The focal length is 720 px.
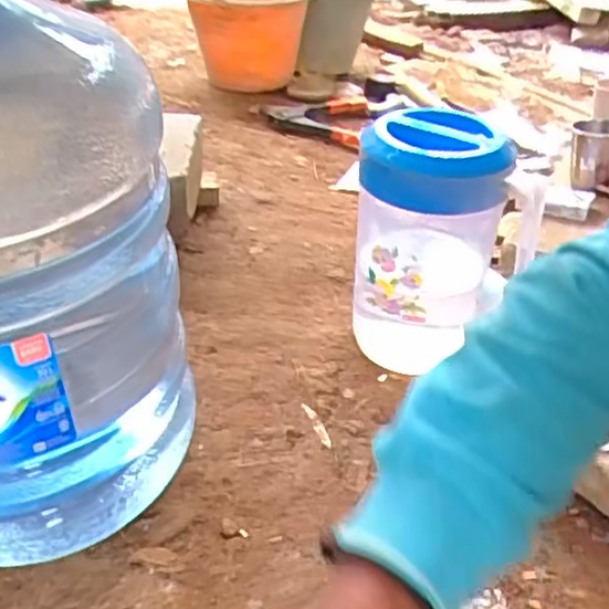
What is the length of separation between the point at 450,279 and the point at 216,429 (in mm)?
361

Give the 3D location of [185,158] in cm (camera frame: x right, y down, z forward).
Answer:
(-15.2, -18.5, 91.1)

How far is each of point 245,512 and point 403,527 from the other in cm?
36.7

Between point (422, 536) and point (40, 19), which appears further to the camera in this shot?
point (40, 19)

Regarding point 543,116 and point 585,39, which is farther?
point 585,39

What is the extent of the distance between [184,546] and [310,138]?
86.7 cm

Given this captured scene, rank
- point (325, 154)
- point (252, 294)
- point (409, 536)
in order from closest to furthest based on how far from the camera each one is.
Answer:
point (409, 536), point (252, 294), point (325, 154)

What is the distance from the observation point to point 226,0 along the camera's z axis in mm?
1383

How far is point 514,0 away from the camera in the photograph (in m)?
2.04

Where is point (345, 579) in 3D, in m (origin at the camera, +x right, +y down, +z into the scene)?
(0.015, 0.099, 0.260)

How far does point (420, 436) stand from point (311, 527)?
34.6 centimetres

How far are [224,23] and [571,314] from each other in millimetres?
1282

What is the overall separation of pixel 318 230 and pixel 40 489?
2.078 ft

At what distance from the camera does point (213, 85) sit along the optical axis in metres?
1.50

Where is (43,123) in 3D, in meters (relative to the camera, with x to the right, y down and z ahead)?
(-0.161, -0.112, 0.443)

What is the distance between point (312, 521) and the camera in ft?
2.01

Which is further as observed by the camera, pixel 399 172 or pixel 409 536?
pixel 399 172

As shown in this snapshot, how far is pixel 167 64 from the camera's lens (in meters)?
1.59

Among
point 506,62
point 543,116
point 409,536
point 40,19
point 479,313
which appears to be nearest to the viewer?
point 409,536

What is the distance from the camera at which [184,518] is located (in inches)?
23.73

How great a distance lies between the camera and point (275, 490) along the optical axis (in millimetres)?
639

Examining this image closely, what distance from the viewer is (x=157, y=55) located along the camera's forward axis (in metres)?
1.62

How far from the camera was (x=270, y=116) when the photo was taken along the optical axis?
136.0cm
